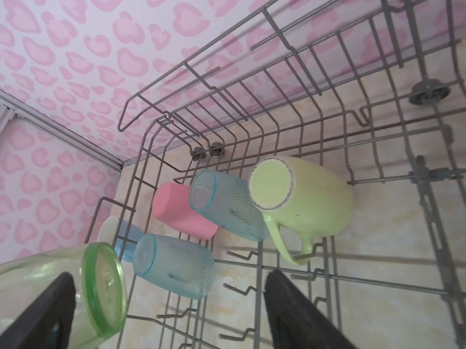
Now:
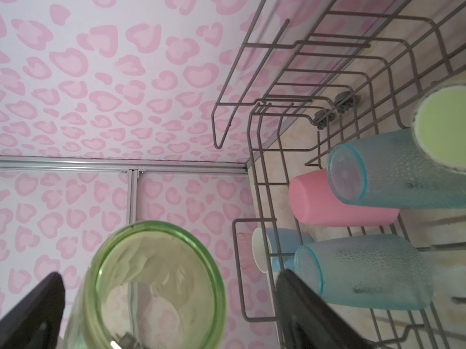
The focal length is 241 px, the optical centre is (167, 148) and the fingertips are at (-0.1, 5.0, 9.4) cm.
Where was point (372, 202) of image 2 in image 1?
[208, 215]
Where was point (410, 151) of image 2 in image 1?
[241, 191]
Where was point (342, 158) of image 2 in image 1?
[205, 178]
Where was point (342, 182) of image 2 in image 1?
[197, 194]
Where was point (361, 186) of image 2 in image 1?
[207, 201]
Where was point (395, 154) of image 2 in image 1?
[233, 189]
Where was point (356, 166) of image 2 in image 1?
[211, 187]
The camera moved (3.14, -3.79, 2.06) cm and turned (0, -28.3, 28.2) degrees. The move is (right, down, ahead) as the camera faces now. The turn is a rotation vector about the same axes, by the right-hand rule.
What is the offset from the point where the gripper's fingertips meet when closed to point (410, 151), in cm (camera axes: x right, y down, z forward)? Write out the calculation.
In image 1: (241, 191)
Lens distortion: small, but non-square pixels can throw off triangulation
Depth: about 21.9 cm
Right of the camera = (x - centre x) * depth / focal length = (410 - 167) * 21.9 / 241 = 22.1 cm
Down from the camera = (y - centre y) * depth / focal length = (151 - 148) * 21.9 / 241 = 0.3 cm
From the fingertips = (right, down, depth) - fingertips = (22.1, 0.3, 21.9) - (-0.1, 5.0, 9.4) = (22.2, -4.7, 12.5) cm
If I closed now, would that point be between the fingertips? no
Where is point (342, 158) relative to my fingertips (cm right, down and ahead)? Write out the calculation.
In image 1: (205, 178)
Lens distortion: small
With the camera's turn undone = (205, 178) rotated by (0, 28.3, -28.2) degrees = (358, 124)
Shift in y = 124 - 158 = -34 px
Pixels from centre = 124 - 148 = -24 px
Depth = (focal length * move down - pixels from centre * move ahead) / shift = (241 * (-3.79) - (-24) * 2.06) / (-34) = (-913.39 - (-49.44)) / (-34) = -863.95 / (-34) = 25.4 cm
Right of the camera: about 18.5 cm
Down from the camera: about 0.9 cm
From the fingertips = (right, down, depth) - fingertips = (18.5, 0.9, 25.4) - (-0.1, 5.0, 9.4) = (18.6, -4.1, 16.0) cm
If I closed now, would that point be between the fingertips? no
